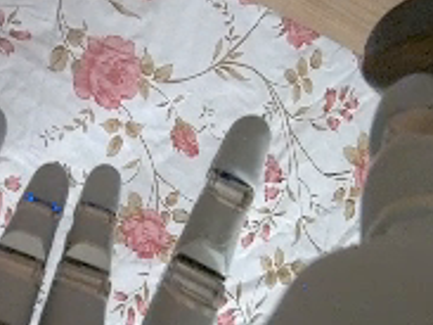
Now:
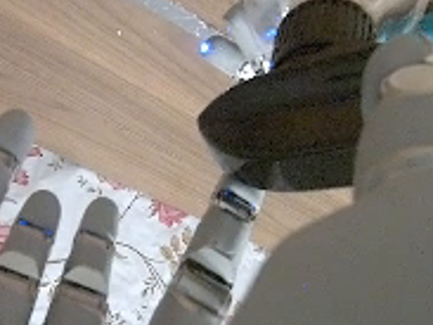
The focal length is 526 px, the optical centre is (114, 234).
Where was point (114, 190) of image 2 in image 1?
[242, 6]
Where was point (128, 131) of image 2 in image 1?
out of view
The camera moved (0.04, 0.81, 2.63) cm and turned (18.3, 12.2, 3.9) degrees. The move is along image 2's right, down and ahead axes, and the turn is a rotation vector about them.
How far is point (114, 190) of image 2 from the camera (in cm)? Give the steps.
Same point in image 1: (242, 6)
Lens distortion: small, but non-square pixels can throw off triangulation
Estimated depth ~ 68.7 cm
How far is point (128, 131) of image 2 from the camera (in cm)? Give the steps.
Same point in image 1: out of view, so can't triangulate
Estimated depth ~ 58.5 cm
